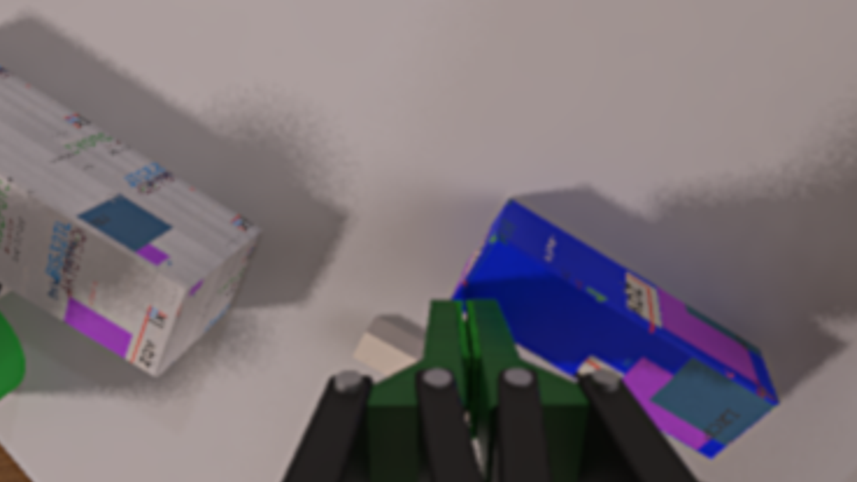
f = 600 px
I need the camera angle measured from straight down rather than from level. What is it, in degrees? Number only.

29

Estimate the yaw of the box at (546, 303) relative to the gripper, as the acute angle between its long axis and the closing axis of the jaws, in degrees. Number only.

27

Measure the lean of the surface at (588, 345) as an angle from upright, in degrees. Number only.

90

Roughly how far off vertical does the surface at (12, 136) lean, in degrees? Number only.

0

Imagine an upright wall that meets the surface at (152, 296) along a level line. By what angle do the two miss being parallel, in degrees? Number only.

90

